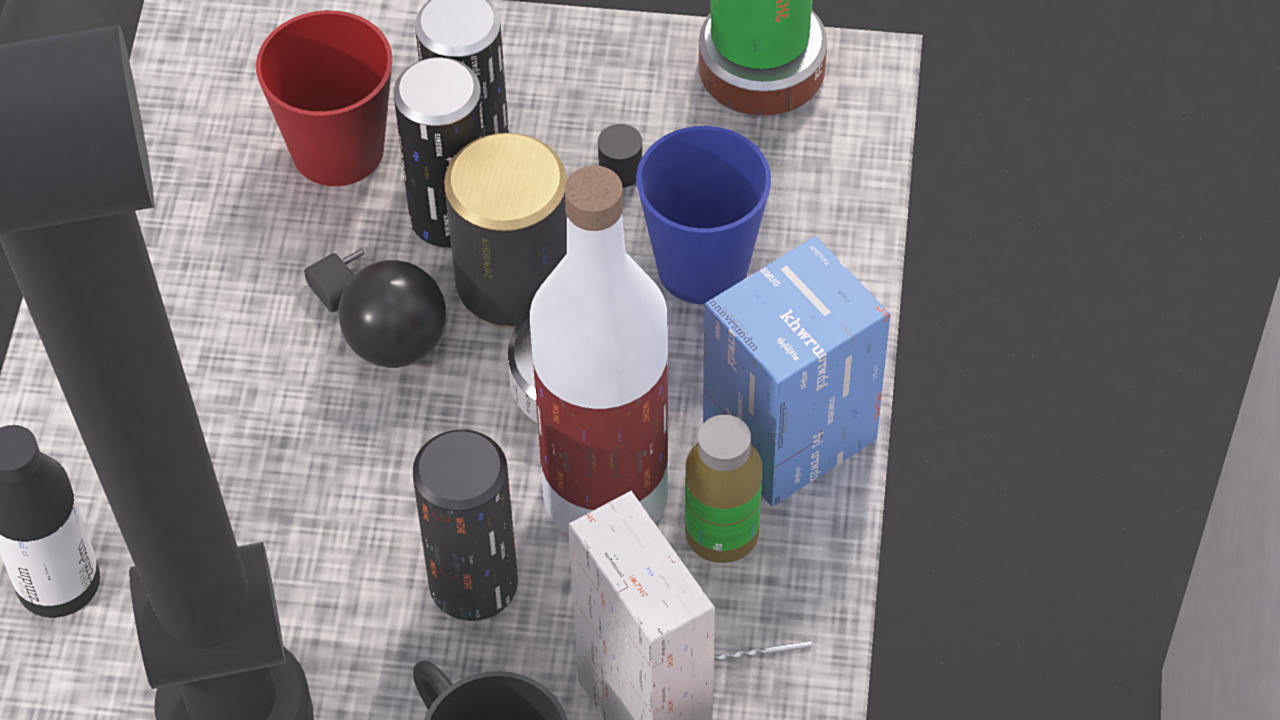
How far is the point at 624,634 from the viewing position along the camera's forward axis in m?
1.511

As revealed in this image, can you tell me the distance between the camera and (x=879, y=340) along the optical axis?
1.652 m

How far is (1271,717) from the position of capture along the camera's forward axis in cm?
197.2

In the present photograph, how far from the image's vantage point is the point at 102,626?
1682mm

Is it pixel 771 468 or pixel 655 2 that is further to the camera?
pixel 655 2

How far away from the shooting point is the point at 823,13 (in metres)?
3.094

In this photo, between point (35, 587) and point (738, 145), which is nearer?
point (35, 587)

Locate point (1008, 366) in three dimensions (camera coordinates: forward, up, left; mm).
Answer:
(2834, -6, -366)

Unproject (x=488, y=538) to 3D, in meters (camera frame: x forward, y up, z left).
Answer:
(1.606, -0.100, 0.085)

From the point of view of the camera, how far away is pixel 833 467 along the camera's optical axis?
1737 mm

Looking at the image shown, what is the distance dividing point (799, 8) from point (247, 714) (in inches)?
22.93

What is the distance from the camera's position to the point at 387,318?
173.2cm

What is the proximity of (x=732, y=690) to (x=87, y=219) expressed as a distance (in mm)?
715

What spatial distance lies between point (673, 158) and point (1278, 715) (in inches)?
22.73

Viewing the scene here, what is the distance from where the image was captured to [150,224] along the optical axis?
1847 millimetres

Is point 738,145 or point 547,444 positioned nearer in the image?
point 547,444

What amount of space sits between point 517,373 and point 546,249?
0.078m
